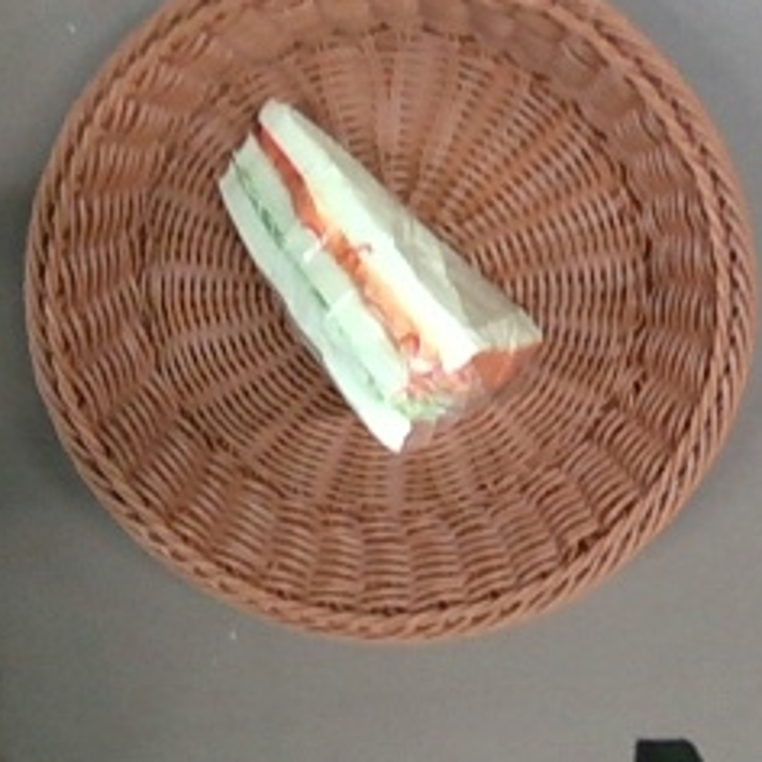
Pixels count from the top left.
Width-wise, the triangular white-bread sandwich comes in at 6.1 centimetres.
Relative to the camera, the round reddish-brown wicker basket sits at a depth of 52.6 centimetres.
